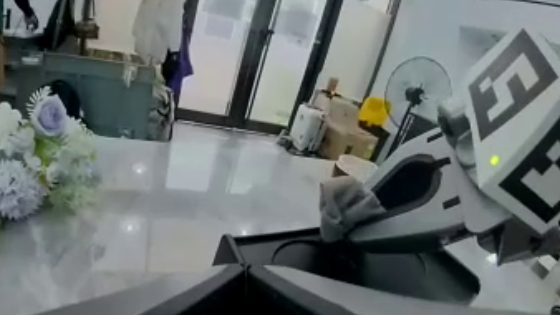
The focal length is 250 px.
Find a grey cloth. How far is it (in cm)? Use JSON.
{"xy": [348, 204], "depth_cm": 19.1}
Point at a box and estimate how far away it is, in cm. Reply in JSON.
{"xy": [340, 136], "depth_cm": 248.7}
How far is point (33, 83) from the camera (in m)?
1.58
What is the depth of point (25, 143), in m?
0.22
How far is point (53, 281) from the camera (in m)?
0.17
